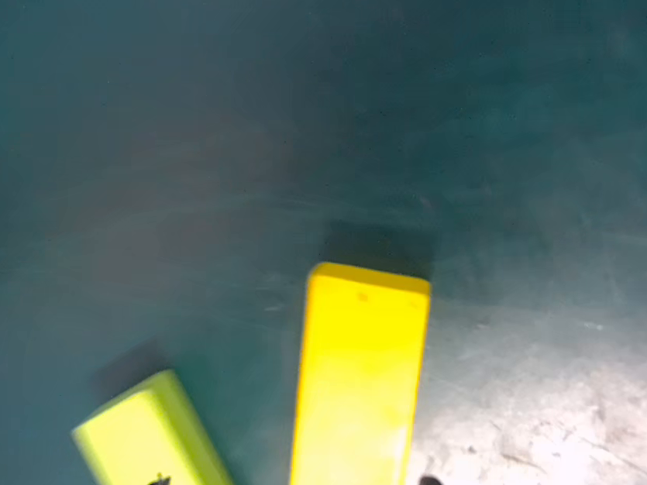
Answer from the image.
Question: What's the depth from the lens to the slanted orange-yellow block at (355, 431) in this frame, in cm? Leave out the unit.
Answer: 13.8

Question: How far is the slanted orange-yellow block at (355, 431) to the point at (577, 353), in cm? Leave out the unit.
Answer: 6.0

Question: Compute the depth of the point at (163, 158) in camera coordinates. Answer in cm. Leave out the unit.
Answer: 15.5

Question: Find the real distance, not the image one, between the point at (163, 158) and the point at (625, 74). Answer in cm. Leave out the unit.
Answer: 12.3

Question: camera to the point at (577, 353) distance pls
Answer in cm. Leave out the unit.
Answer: 14.0

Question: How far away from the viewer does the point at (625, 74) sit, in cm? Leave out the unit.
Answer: 12.8

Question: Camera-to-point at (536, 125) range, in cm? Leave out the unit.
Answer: 13.4

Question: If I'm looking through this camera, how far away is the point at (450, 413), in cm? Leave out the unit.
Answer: 14.9

